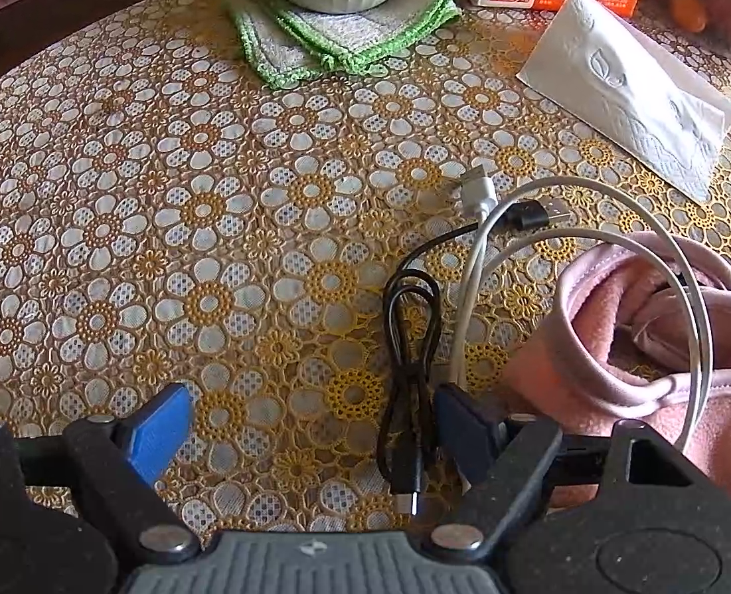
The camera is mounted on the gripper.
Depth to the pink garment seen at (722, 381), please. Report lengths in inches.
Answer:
5.6 inches
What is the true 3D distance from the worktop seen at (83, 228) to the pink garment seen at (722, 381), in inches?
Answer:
10.8 inches
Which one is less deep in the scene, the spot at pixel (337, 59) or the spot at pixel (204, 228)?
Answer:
The spot at pixel (204, 228)
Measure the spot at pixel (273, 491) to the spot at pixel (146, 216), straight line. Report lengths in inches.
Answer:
5.3 inches
